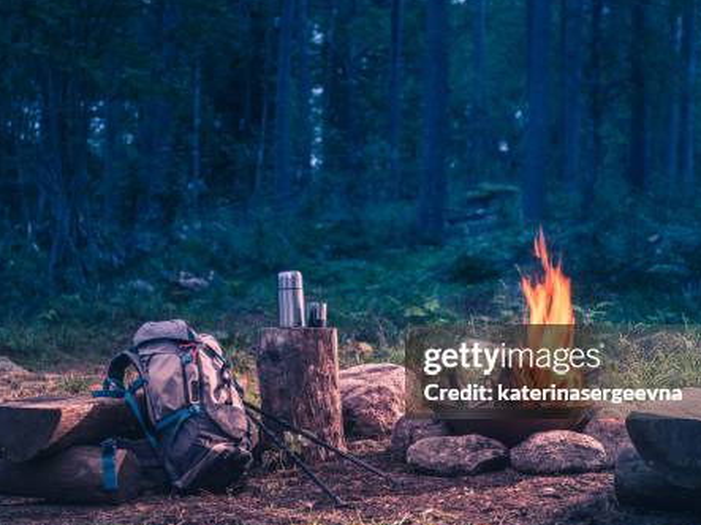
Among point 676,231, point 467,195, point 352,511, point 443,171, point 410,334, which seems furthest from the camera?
point 467,195

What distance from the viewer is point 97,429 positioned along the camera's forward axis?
524 centimetres

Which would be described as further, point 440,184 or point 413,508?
point 440,184

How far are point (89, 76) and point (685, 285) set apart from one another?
8364 millimetres

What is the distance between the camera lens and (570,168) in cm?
2643

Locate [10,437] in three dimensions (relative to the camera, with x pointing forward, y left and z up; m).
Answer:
(4.79, 1.79, -0.92)

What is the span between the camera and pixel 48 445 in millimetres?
4835

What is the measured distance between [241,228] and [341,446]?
40.2 ft

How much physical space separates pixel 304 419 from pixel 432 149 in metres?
13.4

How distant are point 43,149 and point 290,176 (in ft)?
36.3

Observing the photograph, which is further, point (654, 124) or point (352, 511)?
point (654, 124)

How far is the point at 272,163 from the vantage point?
30.1m

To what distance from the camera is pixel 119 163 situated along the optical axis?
1953cm

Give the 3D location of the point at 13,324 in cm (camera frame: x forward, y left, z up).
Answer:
(1113, 412, -76)

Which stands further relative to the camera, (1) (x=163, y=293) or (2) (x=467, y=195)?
(2) (x=467, y=195)

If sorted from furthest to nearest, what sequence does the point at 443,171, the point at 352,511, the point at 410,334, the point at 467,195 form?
the point at 467,195, the point at 443,171, the point at 410,334, the point at 352,511

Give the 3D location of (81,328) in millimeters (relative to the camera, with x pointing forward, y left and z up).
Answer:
(11256, 3314, -809)

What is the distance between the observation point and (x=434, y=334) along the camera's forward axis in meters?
9.52

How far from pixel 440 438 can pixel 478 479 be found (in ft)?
1.48

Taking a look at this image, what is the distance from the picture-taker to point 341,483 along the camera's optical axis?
5569mm

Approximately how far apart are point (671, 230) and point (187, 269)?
7456mm

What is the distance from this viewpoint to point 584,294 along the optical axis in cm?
1207

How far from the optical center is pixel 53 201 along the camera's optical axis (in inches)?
513
